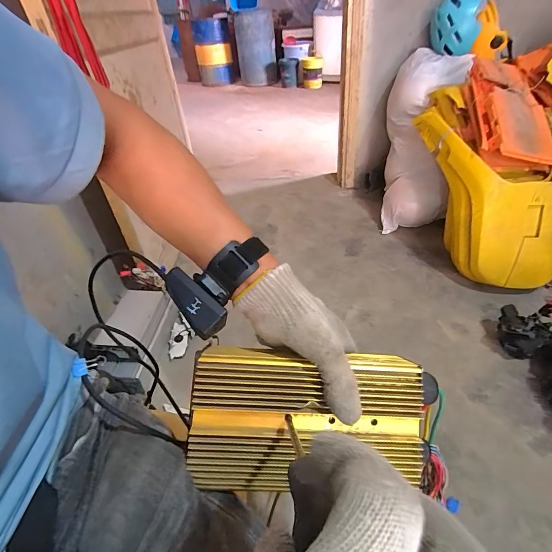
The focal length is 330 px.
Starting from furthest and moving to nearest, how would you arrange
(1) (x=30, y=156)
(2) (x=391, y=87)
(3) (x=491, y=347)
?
(2) (x=391, y=87)
(3) (x=491, y=347)
(1) (x=30, y=156)

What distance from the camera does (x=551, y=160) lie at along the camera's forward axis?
3.300 feet

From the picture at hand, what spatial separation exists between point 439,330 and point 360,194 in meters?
0.892

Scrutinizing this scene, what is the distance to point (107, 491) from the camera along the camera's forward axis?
26.5 cm

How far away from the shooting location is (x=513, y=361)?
895 millimetres

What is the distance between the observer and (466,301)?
1079 mm

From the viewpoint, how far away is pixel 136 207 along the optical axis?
1.050 feet

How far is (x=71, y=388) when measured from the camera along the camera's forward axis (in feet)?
0.956

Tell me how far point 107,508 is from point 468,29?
1836 mm

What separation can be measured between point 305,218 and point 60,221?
95.9 cm

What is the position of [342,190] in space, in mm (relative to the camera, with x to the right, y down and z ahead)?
(356, -455, 1716)

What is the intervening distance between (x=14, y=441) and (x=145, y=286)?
845 millimetres

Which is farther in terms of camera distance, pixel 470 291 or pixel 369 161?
pixel 369 161

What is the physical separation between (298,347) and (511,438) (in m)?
0.744

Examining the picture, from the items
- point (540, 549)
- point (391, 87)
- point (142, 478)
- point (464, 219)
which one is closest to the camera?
point (142, 478)

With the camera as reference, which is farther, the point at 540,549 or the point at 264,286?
the point at 540,549

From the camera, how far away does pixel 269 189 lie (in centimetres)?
171.7

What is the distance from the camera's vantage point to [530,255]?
1022 millimetres

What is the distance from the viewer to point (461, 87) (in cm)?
117.3

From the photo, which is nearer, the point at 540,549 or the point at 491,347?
the point at 540,549

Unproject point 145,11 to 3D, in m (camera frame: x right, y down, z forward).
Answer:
(-0.470, -0.961, 1.180)

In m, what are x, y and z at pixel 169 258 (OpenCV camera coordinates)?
(-0.366, -0.064, 1.152)

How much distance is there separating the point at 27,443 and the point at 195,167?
0.826ft
